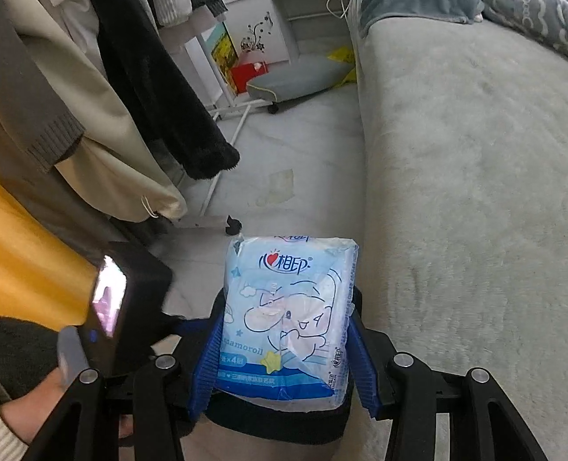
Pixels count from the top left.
Going straight from the point at 229,224 to the small blue-and-white tissue pack @ 288,316 covers 70cm.
Measured from the camera, the small blue-and-white tissue pack @ 288,316 is 10cm away.
Checking the point at 141,300 against the point at 369,334, the one with less depth is the point at 369,334.
As far as I can tell, the point at 229,224 is 78cm from the camera.
The range from the camera to the point at 328,313 is 10cm.
Seen from the camera, of the point at 303,12 and the point at 416,304 the further one is the point at 303,12.
The estimated depth of the point at 489,114 from the camera is 24cm.
